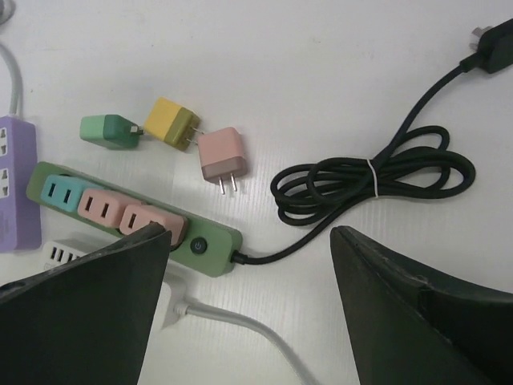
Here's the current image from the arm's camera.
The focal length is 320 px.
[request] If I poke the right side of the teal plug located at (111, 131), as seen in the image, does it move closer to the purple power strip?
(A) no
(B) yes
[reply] B
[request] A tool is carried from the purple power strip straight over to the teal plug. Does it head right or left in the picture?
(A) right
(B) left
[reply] A
